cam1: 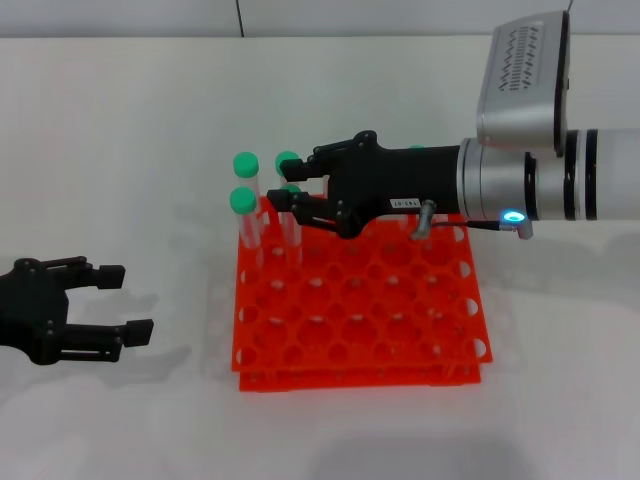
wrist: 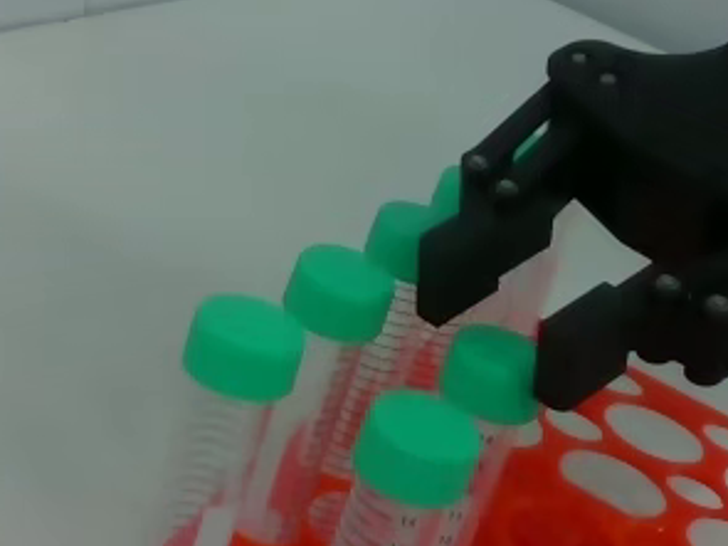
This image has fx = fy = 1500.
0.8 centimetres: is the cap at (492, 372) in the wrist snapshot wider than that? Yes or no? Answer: yes
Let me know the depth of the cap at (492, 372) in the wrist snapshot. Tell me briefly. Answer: Depth: 28.9 centimetres.
